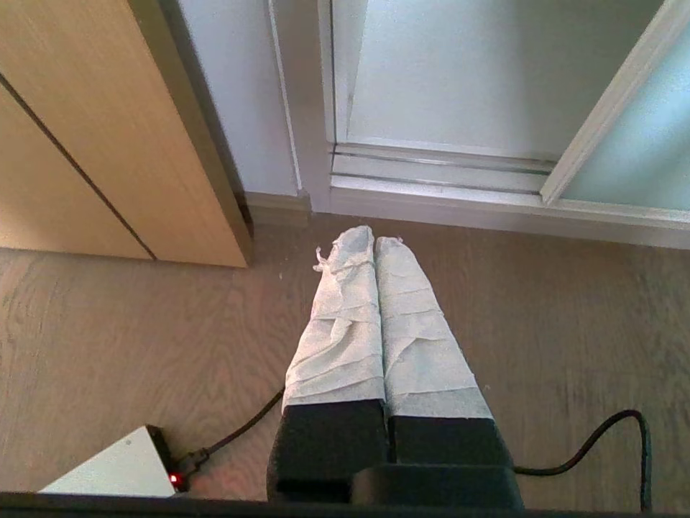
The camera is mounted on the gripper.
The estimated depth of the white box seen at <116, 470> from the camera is 56 cm.
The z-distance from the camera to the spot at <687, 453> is 64 cm.
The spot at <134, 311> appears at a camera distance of 72 cm.
